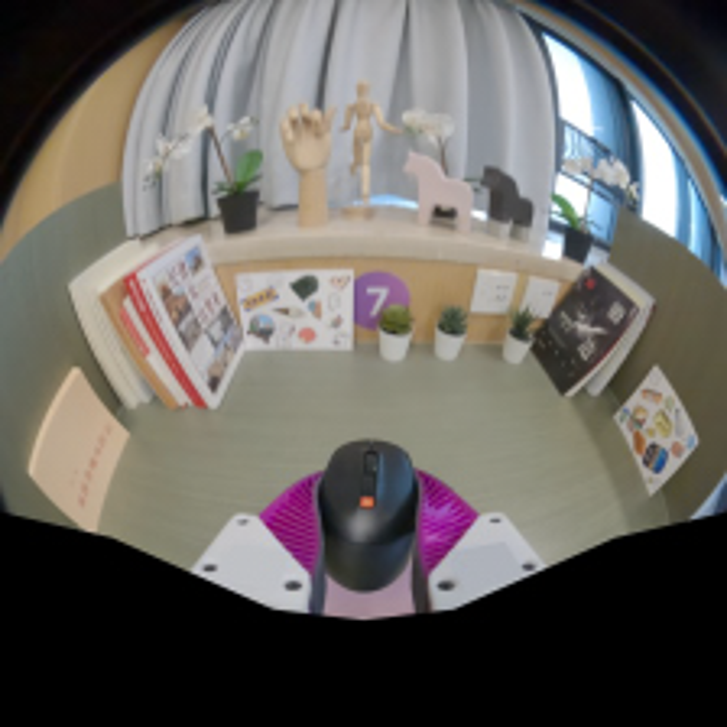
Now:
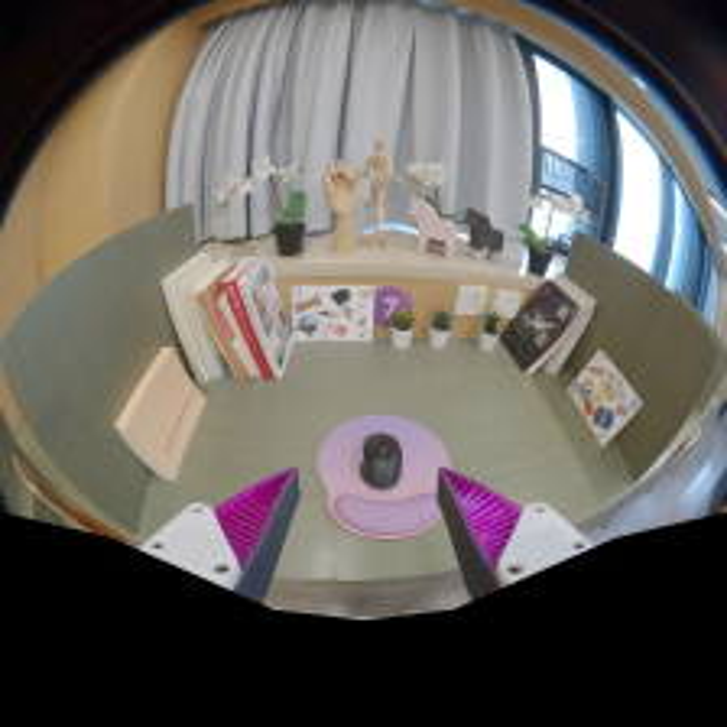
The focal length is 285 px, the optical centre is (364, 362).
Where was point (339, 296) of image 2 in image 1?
[302, 287]
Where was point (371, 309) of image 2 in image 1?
[350, 304]
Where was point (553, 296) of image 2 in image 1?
[600, 291]
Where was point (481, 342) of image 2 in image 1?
[507, 351]
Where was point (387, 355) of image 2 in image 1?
[374, 370]
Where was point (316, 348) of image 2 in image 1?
[275, 361]
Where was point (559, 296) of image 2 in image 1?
[609, 291]
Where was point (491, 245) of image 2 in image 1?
[517, 218]
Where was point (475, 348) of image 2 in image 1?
[498, 360]
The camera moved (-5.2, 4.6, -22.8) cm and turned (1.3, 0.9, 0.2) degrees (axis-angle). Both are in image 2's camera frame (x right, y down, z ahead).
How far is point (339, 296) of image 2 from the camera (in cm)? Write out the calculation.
In image 1: (302, 287)
Lens distortion: small
Without the rotation = (302, 287) rotated by (-1.3, -0.9, -0.2) degrees = (297, 294)
Shift in x = 297 - 339 = -42 px
Pixels from centre = 297 - 364 = -67 px
Depth = (focal length × move right - pixels from centre × move ahead) / shift = (285 × (-5.2) - (-67) × (-22.8)) / (-42) = (-1482 - 1527.6) / (-42) = -3009.6 / (-42) = 71.7 cm
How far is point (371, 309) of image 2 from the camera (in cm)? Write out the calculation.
In image 1: (350, 304)
Lens distortion: small
Without the rotation = (350, 304) rotated by (-1.3, -0.9, -0.2) degrees = (345, 311)
Shift in x = 345 - 371 = -26 px
Pixels from centre = 345 - 364 = -19 px
Depth = (focal length × move right - pixels from centre × move ahead) / shift = (285 × (-5.2) - (-19) × (-22.8)) / (-26) = (-1482 - 433.2) / (-26) = -1915.2 / (-26) = 73.7 cm
